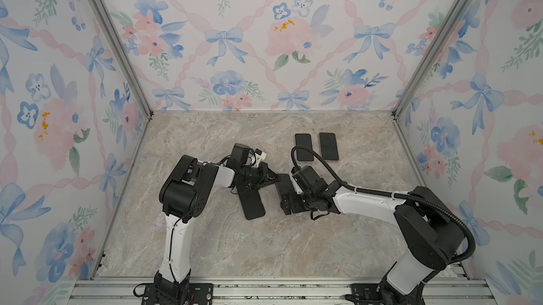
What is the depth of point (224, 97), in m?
1.207
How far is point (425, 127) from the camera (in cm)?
107.2
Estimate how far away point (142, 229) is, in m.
0.890
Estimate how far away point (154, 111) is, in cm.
125.7
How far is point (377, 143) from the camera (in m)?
1.122
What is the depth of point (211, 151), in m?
1.091
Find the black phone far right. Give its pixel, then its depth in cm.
(329, 151), 108.6 cm
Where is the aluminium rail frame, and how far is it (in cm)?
(476, 297), 77.5 cm
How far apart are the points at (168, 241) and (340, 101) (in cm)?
95.6
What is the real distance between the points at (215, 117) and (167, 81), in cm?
26.1
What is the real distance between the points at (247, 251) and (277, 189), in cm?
23.7
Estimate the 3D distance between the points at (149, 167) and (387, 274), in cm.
88.2
